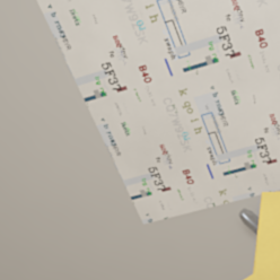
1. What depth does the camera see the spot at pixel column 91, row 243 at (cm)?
~41.0 cm
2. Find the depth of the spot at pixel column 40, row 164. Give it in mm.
~389 mm
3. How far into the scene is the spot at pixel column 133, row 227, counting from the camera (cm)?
~39.3 cm
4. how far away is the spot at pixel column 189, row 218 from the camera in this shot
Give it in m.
~0.375 m
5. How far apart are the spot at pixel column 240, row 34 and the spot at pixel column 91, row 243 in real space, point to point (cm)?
~21.7 cm
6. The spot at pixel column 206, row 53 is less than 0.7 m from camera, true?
Yes
